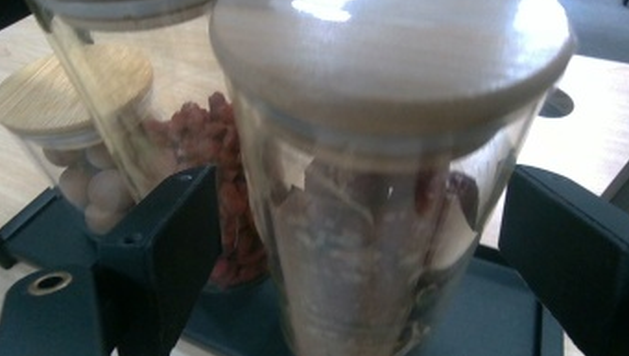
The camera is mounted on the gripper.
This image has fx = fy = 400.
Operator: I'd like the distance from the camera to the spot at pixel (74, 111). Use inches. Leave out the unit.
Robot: 6.5
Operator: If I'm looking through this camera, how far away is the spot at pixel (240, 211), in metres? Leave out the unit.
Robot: 0.155
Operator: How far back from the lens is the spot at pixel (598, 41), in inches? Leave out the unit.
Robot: 60.2
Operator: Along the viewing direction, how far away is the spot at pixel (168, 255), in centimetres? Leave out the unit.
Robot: 7.2
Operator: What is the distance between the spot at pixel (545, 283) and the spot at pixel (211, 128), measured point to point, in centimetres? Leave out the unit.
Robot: 9.8
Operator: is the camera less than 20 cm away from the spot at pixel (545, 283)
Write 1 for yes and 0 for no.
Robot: 1
